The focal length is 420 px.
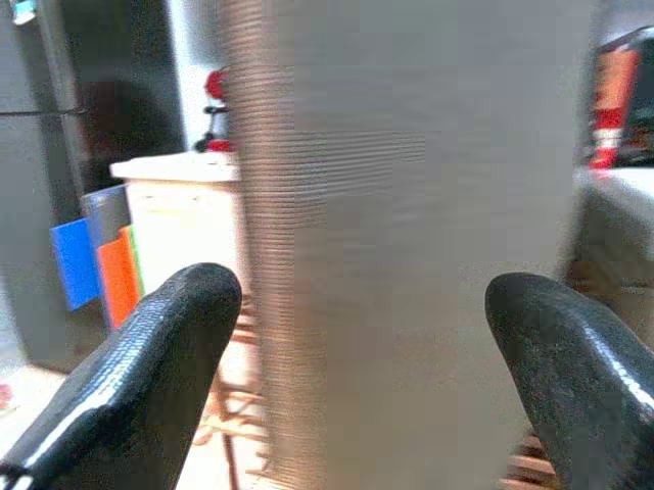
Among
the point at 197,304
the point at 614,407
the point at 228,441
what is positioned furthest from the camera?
the point at 228,441

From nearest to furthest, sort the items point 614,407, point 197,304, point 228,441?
point 614,407, point 197,304, point 228,441

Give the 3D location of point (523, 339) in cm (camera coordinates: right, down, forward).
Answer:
(3.9, 1.9, 8.3)

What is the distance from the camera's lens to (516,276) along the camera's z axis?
9.3cm

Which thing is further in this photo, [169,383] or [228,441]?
[228,441]

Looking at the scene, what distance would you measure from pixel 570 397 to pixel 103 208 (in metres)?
1.074

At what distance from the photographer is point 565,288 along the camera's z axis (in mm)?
82

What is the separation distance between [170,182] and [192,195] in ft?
0.205

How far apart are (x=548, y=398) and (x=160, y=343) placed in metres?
0.068

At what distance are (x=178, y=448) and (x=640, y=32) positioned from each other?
115.0 cm

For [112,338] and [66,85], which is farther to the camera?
[66,85]

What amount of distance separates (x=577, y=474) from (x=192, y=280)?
0.254 feet

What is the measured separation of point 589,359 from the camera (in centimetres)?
6.3

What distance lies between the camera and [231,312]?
0.320ft

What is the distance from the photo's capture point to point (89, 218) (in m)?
0.968

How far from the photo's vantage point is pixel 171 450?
68mm

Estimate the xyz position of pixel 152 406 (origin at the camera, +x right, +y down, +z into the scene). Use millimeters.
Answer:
(-26, 24, 61)

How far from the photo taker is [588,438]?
6.4cm

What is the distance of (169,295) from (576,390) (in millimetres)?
72

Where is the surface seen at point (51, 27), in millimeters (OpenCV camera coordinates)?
(-634, -498, 937)

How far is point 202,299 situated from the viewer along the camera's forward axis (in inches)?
3.18

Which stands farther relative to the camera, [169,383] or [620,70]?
[620,70]

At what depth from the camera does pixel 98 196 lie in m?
0.959
